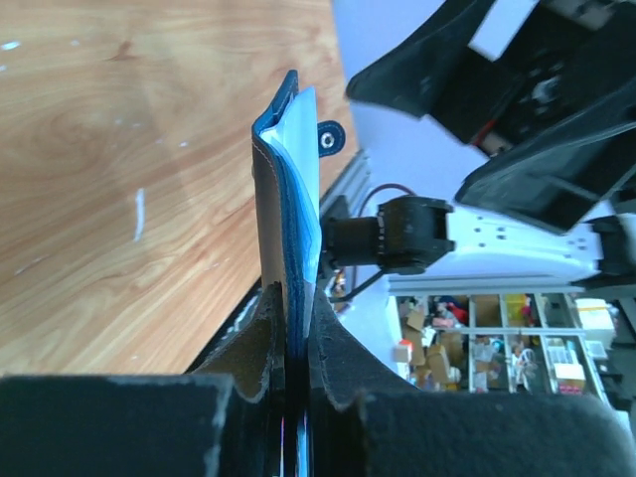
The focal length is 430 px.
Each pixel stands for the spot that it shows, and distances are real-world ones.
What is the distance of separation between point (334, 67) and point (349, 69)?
4.00 inches

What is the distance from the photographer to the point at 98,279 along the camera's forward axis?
0.754 ft

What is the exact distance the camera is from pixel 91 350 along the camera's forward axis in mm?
222

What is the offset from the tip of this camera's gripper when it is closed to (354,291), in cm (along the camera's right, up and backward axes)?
(5.7, -5.6, -46.1)

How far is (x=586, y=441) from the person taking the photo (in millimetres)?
32

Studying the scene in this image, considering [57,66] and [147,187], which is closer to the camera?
[57,66]

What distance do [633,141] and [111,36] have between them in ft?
0.922

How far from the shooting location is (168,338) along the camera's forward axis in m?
0.278

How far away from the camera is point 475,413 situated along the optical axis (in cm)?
3.3

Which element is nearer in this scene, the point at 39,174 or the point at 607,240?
the point at 39,174

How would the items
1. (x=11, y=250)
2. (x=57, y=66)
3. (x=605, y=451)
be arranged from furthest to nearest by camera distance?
(x=57, y=66) → (x=11, y=250) → (x=605, y=451)

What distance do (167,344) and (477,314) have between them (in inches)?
206.67

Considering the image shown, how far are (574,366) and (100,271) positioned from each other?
4980mm

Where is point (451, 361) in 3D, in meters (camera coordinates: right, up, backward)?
(1.461, -1.348, -4.750)

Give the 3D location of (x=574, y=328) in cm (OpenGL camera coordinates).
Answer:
(272.8, -95.8, -463.1)

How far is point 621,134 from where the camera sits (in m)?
0.201

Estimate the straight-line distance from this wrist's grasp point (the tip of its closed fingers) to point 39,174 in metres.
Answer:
0.146

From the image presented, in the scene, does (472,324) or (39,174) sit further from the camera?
(472,324)

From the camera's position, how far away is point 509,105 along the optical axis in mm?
257

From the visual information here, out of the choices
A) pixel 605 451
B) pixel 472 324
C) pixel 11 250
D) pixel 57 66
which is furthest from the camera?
pixel 472 324

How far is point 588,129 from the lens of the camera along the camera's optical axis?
0.609 feet

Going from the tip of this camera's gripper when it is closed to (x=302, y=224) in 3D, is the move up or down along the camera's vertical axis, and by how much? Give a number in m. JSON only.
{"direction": "up", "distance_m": 0.023}

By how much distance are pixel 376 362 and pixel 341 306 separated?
1.722 ft

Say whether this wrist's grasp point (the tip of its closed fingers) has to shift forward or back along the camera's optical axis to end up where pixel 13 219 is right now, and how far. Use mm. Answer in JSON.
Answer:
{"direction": "forward", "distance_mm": 39}

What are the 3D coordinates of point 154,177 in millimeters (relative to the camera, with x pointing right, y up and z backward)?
(-107, 40, -276)

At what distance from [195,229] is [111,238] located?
79 millimetres

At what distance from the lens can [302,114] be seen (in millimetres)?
177
